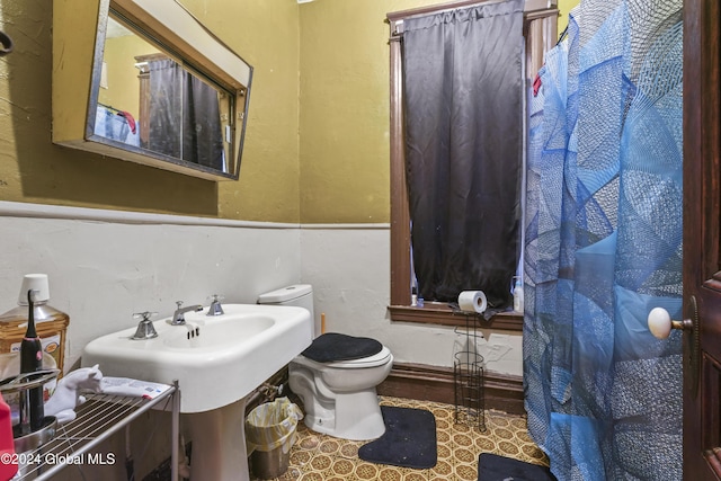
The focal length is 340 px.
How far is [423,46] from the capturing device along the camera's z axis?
1949 millimetres

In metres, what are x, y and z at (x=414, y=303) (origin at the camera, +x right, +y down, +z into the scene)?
(0.33, 0.39, 2.08)

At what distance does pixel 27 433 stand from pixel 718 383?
108 centimetres

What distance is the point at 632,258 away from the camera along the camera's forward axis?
852 millimetres

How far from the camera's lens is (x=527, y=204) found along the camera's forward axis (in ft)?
5.79

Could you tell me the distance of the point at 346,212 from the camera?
2.14 meters

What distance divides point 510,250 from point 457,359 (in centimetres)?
71

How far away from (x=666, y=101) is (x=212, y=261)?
59.5 inches

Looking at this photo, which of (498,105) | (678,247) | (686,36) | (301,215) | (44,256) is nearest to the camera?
(686,36)

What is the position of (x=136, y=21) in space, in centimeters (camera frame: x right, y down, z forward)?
(-69, -67, 104)

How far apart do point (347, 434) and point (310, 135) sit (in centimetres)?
173

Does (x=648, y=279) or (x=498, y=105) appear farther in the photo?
(x=498, y=105)

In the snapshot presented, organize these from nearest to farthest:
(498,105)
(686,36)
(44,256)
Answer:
(686,36), (44,256), (498,105)

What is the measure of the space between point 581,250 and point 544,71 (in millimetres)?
902

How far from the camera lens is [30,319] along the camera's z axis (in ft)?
2.06

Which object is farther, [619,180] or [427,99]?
[427,99]

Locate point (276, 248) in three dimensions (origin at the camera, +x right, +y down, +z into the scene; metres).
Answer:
(-0.48, 0.04, 1.92)

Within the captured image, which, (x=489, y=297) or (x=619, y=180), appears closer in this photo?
(x=619, y=180)

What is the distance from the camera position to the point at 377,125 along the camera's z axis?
81.8 inches

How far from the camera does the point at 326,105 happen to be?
2.16 metres

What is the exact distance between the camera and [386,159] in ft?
6.79

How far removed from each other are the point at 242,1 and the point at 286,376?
1.97 meters

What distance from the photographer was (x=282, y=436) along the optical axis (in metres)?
1.38
